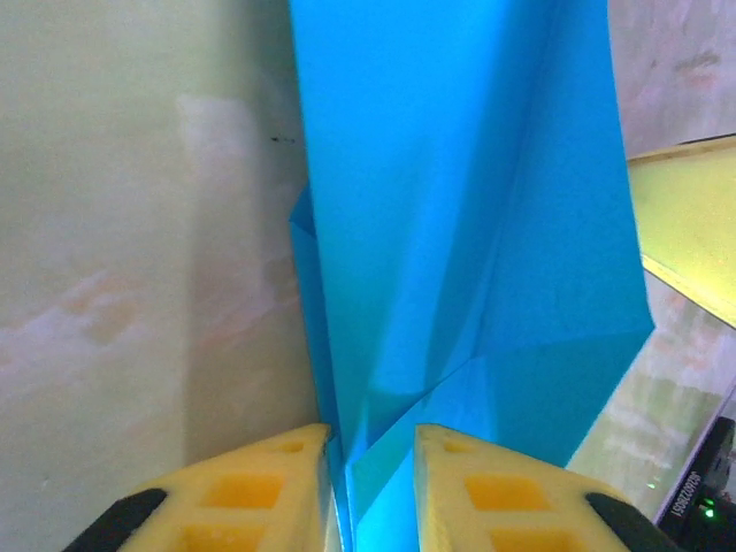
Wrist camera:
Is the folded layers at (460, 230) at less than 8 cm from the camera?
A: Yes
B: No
B: No
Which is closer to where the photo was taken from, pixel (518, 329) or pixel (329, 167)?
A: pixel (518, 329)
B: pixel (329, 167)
B: pixel (329, 167)
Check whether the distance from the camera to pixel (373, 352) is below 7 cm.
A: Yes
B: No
B: No
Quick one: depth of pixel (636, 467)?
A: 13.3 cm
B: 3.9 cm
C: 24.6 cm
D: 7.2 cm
C: 24.6 cm
